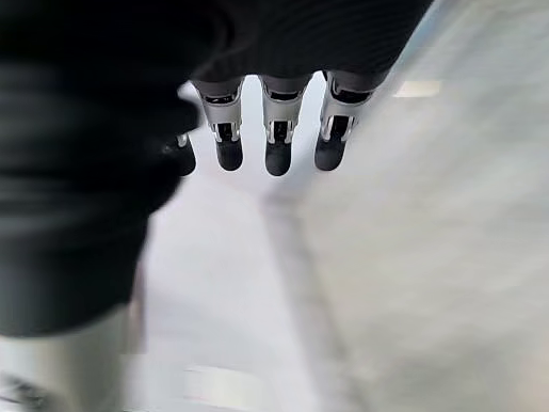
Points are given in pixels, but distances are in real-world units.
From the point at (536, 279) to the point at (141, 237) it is 818 millimetres.
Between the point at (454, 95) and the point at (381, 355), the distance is 734 millimetres.
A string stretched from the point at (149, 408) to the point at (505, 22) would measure 1255 millimetres.
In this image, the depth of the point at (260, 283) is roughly 1065 millimetres.
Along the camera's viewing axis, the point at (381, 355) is 891 millimetres out.
